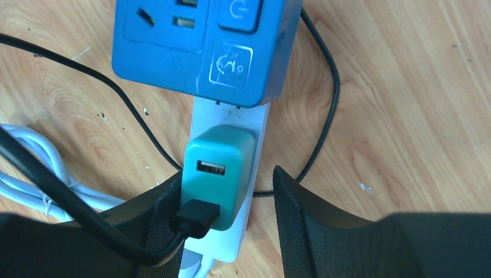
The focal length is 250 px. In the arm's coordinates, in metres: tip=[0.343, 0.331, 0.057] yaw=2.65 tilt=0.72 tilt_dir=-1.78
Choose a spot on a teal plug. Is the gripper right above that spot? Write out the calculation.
Teal plug: at (220, 150)
Where the gripper would land: (233, 170)
Error right in the image ≈ 0.007 m, after correcting for the viewing angle (in raw pixels, the point is left of the landing spot)
Error up in the image ≈ 0.022 m
Image right, in the arm's axes = (cos(yaw), sin(yaw)) = (cos(2.65), sin(2.65)) = (-0.882, 0.472)
Image up, in the arm's axes = (-sin(yaw), cos(yaw)) = (-0.472, -0.882)
Move = error right × image right + error up × image up = 0.007 × (-0.882, 0.472) + 0.022 × (-0.472, -0.882) = (-0.017, -0.016) m
Goal = tip + move = (0.343, 0.331) + (-0.017, -0.016) = (0.326, 0.315) m
Distance to move = √((-0.017)² + (-0.016)²) = 0.023 m
Lined up (within 0.02 m)? 0.023 ≥ 0.02, so no
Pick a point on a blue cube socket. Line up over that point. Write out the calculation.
Blue cube socket: at (203, 48)
Where the gripper would land: (233, 170)
Error right in the image ≈ 0.006 m, after correcting for the viewing angle (in raw pixels, the point is left of the landing spot)
Error up in the image ≈ 0.060 m
Image right, in the arm's axes = (cos(yaw), sin(yaw)) = (cos(2.65), sin(2.65)) = (-0.882, 0.472)
Image up, in the arm's axes = (-sin(yaw), cos(yaw)) = (-0.472, -0.882)
Move = error right × image right + error up × image up = 0.006 × (-0.882, 0.472) + 0.060 × (-0.472, -0.882) = (-0.034, -0.050) m
Goal = tip + move = (0.343, 0.331) + (-0.034, -0.050) = (0.309, 0.281) m
Distance to move = √((-0.034)² + (-0.050)²) = 0.060 m
Lined up to begin with (within 0.02 m)? 0.060 ≥ 0.02, so no
